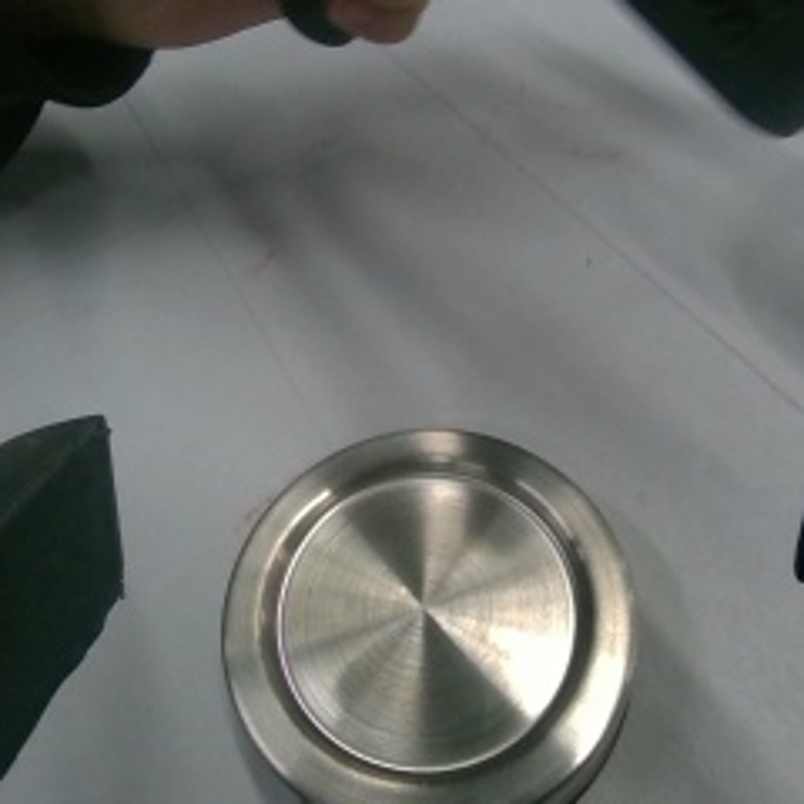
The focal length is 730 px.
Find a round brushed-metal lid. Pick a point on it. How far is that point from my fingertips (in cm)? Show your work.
Where the fingertips would meet: at (448, 443), depth ≈ 11.2 cm
Round brushed-metal lid: at (430, 608), depth ≈ 12.7 cm
Ahead = object depth − fingertip depth = 12.7 − 11.2 = 1.5 cm
Right of the fingertips ≈ -0.2 cm
Down from the fingertips ≈ 2.9 cm
Straight-line distance = √(ahead² + right² + down²) = √(1.5² + (-0.2)² + 2.9²) = 3.3 cm
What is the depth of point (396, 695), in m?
0.119
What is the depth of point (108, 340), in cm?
20.3
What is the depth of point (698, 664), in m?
0.131
